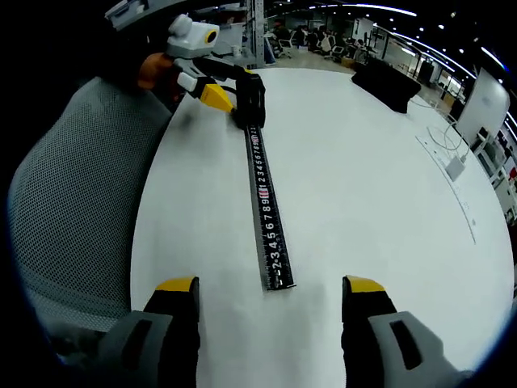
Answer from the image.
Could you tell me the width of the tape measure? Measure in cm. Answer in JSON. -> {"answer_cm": 2.5}
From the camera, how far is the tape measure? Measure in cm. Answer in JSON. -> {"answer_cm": 15.3}
